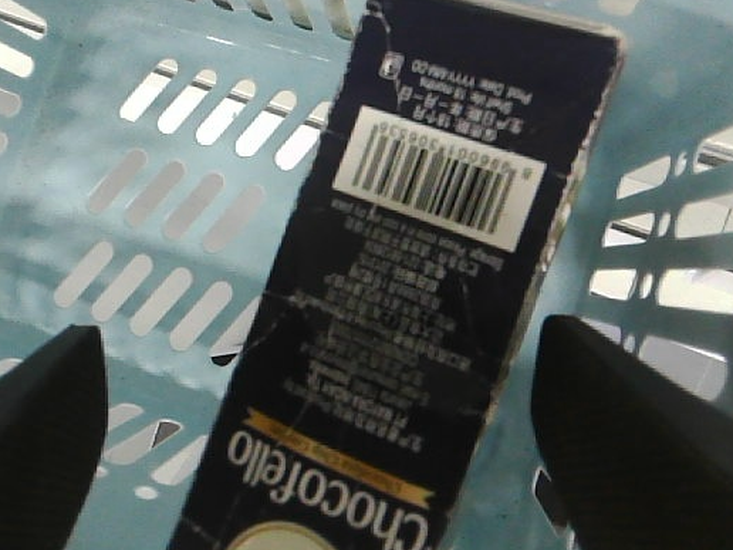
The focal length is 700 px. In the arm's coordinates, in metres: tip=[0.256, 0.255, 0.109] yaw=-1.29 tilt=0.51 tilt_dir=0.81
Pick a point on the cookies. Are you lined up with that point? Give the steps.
Cookies: pixel (431, 292)
Where the gripper would land: (317, 376)
Offset right in the image ≈ 0.020 m
Offset up in the image ≈ 0.015 m
Image right, in the arm's axes = (cos(yaw), sin(yaw)) = (cos(-1.29), sin(-1.29)) = (0.277, -0.961)
Image up, in the arm's axes = (-sin(yaw), cos(yaw)) = (0.961, 0.277)
Move = offset right × image right + offset up × image up = 0.020 × (0.277, -0.961) + 0.015 × (0.961, 0.277) = (0.020, -0.015) m
Goal = tip + move = (0.256, 0.255) + (0.020, -0.015) = (0.276, 0.240) m
Length of the move = √(0.020² + (-0.015)²) = 0.025 m
Lined up (within 0.02 m)? 0.025 ≥ 0.02, so no
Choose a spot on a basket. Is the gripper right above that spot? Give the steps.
Basket: pixel (34, 164)
Where the gripper would land: (317, 376)
Offset right in the image ≈ -0.168 m
Offset up in the image ≈ 0.056 m
Image right, in the arm's axes = (cos(yaw), sin(yaw)) = (cos(-1.29), sin(-1.29)) = (0.277, -0.961)
Image up, in the arm's axes = (-sin(yaw), cos(yaw)) = (0.961, 0.277)
Move = offset right × image right + offset up × image up = -0.168 × (0.277, -0.961) + 0.056 × (0.961, 0.277) = (0.007, 0.177) m
Goal = tip + move = (0.256, 0.255) + (0.007, 0.177) = (0.263, 0.432) m
Length of the move = √(0.007² + 0.177²) = 0.177 m
Lined up (within 0.02 m)? 0.177 ≥ 0.02, so no
